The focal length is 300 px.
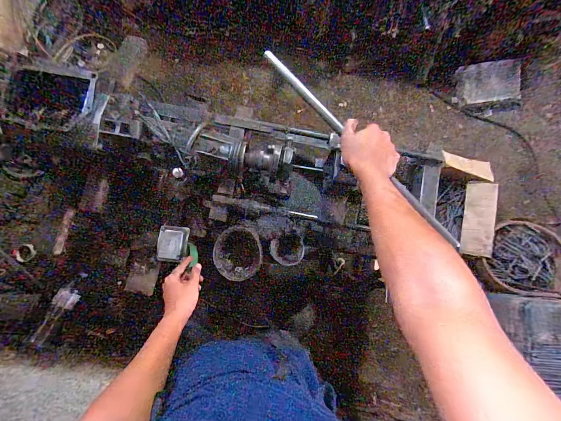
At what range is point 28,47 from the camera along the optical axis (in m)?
1.368

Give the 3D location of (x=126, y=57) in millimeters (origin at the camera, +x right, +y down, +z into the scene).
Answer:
(-457, -454, 880)

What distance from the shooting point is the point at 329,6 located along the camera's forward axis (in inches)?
53.35

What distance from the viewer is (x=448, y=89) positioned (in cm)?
146.6

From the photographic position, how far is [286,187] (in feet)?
2.232

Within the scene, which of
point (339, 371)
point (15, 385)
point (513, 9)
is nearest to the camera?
point (339, 371)

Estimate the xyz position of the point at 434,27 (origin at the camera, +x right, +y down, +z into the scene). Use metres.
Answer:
(0.692, -0.825, 1.331)

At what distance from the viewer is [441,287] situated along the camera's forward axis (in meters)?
0.277

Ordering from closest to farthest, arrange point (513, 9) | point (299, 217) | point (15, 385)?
1. point (299, 217)
2. point (15, 385)
3. point (513, 9)

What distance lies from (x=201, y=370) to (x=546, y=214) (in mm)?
1653

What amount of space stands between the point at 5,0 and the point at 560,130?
8.506 feet

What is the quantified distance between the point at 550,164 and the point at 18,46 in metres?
2.516

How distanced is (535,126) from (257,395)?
5.958 feet

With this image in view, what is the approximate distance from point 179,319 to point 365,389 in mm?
343

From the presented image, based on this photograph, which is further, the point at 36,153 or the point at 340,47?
the point at 340,47

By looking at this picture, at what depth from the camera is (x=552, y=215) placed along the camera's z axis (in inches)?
53.86

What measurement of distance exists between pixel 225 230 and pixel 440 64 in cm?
137.6

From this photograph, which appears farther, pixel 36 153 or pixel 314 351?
pixel 36 153

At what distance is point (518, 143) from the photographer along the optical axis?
4.779ft

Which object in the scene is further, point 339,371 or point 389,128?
point 389,128

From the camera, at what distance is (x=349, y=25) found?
137.2cm

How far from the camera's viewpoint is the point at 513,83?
4.641 feet

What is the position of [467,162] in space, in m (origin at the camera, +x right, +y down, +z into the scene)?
(0.827, -0.210, 1.312)
